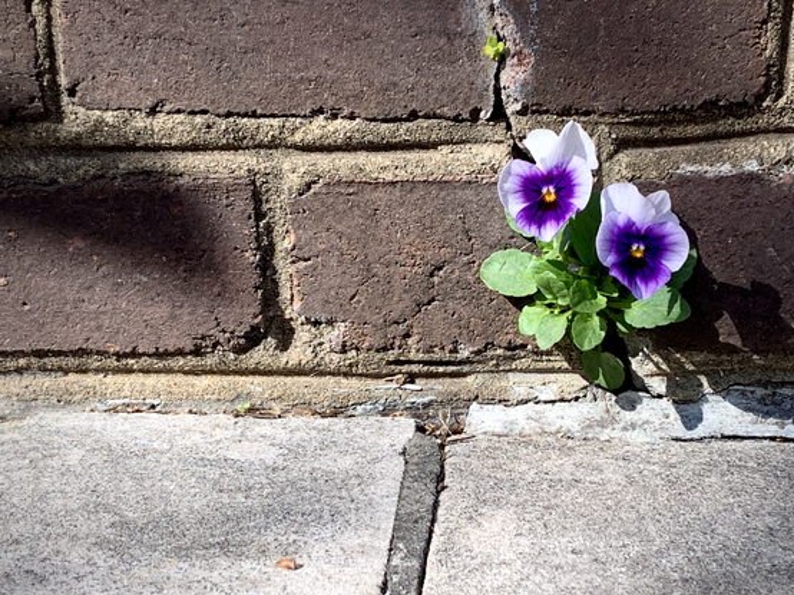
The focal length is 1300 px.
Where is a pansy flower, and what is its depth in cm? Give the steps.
Pixel: (549, 181)
Opposite edges: (520, 230), (581, 126)
Apparent span = √((581 − 520)² + (230 − 126)²) = 121 px
Physical span ≈ 5.3 cm
Distance = focal length × physical span / apparent span = 1300 × 5.3 / 121 = 56.9 cm
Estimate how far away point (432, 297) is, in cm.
62.0
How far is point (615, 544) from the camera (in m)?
0.52
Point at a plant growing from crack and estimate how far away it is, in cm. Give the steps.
Pixel: (588, 254)
Opposite edges: (531, 134), (622, 380)
Apparent span = √((622 − 531)² + (380 − 134)²) = 262 px
Physical span ≈ 11.7 cm
Distance = focal length × physical span / apparent span = 1300 × 11.7 / 262 = 58.1 cm
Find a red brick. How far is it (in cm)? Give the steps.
Pixel: (403, 265)
Opposite edges: (294, 234), (515, 308)
Apparent span = √((515 − 294)² + (308 − 234)²) = 233 px
Physical span ≈ 11.0 cm
Distance = focal length × physical span / apparent span = 1300 × 11.0 / 233 = 61.4 cm
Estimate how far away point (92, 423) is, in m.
0.61
